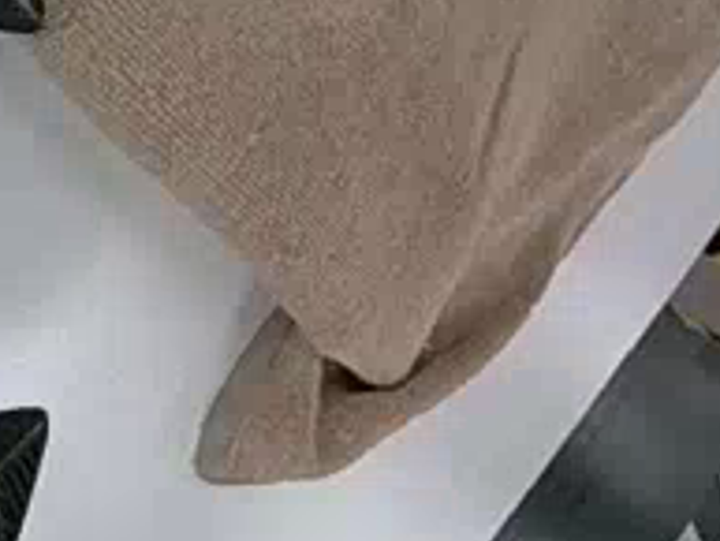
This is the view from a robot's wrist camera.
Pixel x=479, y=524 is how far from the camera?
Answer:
about 579 millimetres
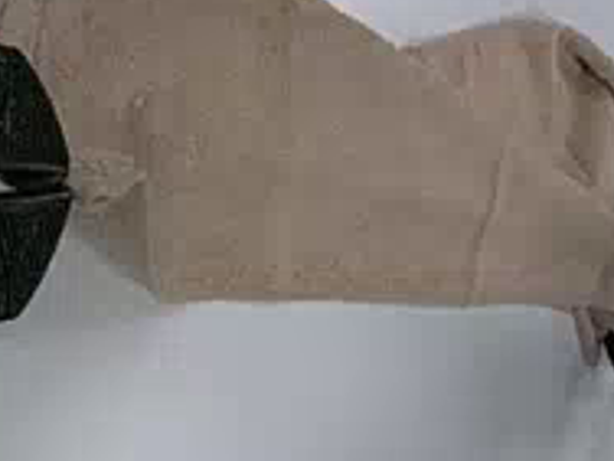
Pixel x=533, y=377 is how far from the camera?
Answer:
about 597 millimetres
